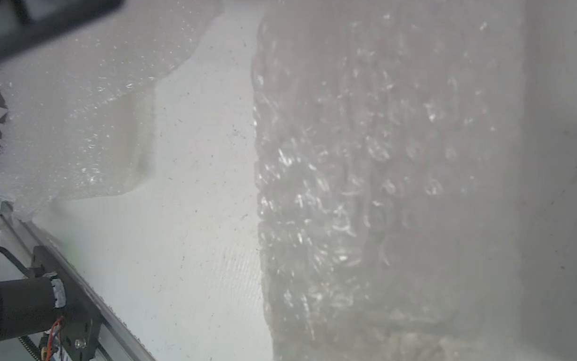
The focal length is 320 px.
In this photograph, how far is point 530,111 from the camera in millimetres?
137

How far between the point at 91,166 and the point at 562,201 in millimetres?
388

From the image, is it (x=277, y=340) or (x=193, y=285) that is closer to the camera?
(x=277, y=340)

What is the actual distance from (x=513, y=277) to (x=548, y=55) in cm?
8.6

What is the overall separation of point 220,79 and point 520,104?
0.18 metres

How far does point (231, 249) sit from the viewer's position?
8.78 inches

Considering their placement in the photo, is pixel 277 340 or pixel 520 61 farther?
pixel 277 340

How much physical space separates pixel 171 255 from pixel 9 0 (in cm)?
23.3

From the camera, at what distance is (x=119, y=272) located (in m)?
0.30

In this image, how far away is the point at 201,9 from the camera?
0.842 ft

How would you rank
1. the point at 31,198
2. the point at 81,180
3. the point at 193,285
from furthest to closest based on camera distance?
the point at 31,198 → the point at 81,180 → the point at 193,285

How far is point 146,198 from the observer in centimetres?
28.4

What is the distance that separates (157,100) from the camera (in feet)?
0.93

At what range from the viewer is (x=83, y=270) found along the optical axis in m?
0.34

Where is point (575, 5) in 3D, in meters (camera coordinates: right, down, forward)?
(0.112, -0.063, 0.133)

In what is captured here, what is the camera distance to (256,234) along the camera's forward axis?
0.21 meters

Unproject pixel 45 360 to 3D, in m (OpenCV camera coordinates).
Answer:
(-0.286, 0.197, 0.347)

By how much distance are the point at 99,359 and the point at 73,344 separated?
0.04 meters

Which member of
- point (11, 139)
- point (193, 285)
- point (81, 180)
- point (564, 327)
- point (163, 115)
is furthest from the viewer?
point (11, 139)

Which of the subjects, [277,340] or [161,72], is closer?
[277,340]

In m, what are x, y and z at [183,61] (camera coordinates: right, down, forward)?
(-0.087, -0.091, 0.266)

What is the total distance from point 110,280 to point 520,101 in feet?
1.15

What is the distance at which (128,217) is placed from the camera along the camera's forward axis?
298 millimetres
